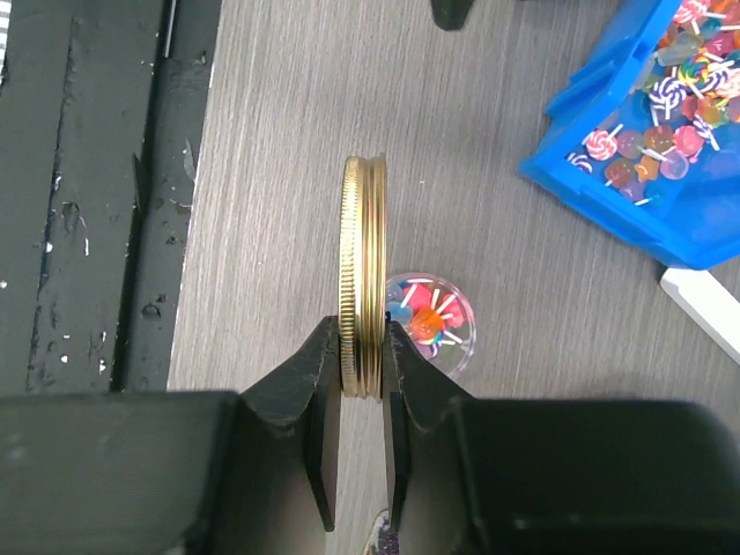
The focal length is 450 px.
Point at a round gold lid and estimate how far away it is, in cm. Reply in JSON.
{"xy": [363, 187], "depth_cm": 12.5}
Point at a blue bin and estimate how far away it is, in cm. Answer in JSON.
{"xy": [689, 230], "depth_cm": 34.3}
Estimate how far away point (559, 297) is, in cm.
37.9
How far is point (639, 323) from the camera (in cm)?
38.7
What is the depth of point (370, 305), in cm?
11.9
